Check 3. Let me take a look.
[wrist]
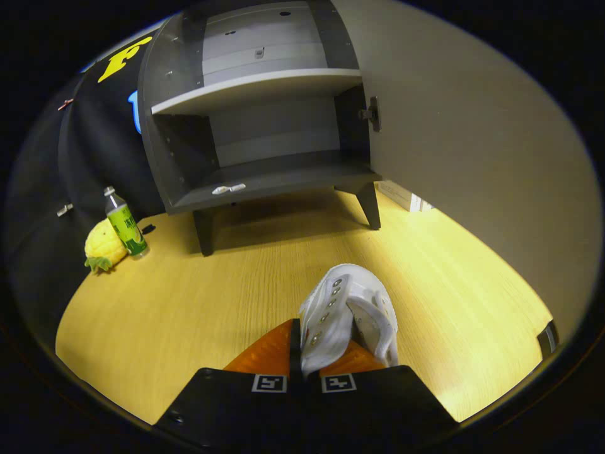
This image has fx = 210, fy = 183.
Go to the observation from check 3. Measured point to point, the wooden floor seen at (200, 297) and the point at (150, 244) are three hundred twenty-two millimetres apart.
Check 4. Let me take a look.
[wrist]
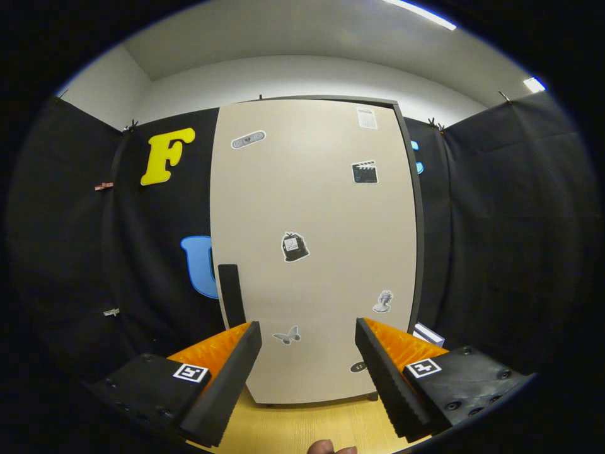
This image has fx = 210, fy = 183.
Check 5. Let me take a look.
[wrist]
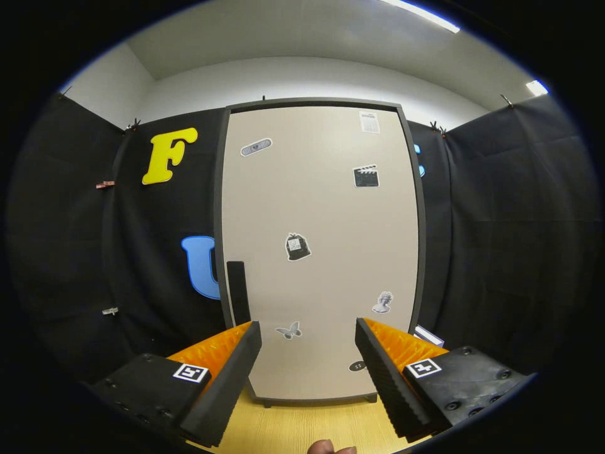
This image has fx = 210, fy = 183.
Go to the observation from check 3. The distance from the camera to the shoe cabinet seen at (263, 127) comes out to four hundred eighty-one millimetres.
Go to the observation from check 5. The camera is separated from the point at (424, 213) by three hundred thirty-two millimetres.
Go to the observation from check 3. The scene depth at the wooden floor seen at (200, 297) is two hundred seventy-three millimetres.
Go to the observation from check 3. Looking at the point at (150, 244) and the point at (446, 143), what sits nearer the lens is the point at (446, 143).
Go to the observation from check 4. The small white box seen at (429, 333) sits four hundred seventy-five millimetres from the camera.
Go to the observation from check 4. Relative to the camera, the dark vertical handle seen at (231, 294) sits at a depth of two hundred ninety-nine millimetres.
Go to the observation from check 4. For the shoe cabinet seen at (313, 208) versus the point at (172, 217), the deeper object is the point at (172, 217).
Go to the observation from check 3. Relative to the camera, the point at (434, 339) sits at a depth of one hundred sixty millimetres.
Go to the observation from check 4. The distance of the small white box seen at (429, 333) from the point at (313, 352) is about four hundred twenty-five millimetres.
